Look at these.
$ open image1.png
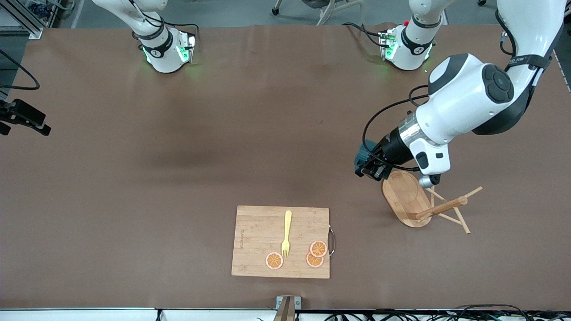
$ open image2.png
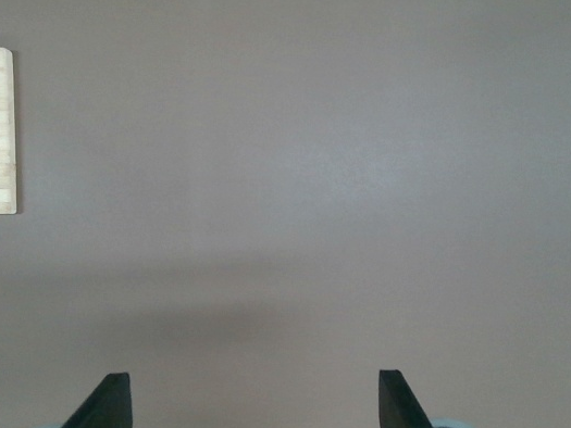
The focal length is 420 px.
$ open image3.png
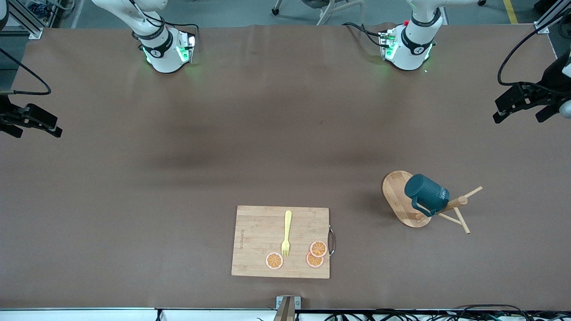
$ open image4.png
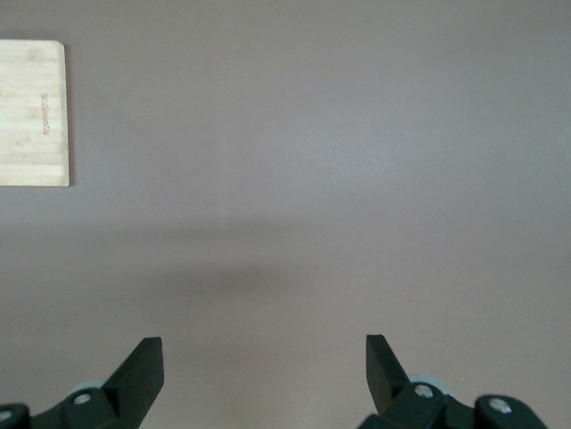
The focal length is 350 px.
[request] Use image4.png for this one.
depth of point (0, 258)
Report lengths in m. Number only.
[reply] 0.613
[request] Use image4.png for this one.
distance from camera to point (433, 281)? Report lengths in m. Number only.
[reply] 0.602
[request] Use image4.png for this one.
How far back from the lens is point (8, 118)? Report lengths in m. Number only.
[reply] 0.575
